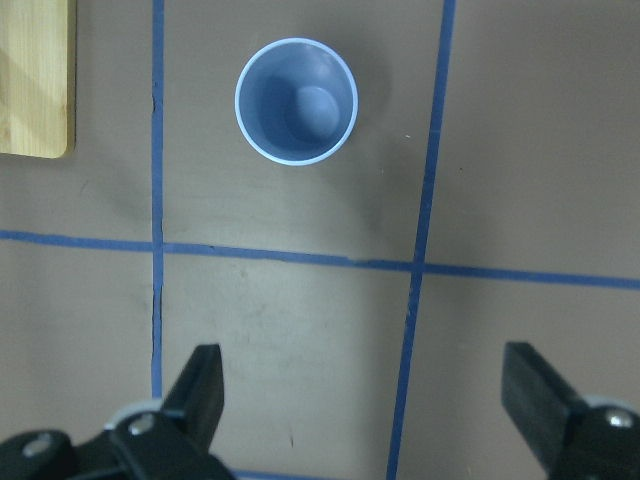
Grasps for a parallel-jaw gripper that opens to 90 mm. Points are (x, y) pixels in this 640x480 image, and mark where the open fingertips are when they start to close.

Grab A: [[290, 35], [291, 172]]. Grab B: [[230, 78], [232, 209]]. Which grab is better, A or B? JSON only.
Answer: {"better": "A", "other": "slips"}

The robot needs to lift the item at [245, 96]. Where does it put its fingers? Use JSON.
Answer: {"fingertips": [[268, 163], [335, 44]]}

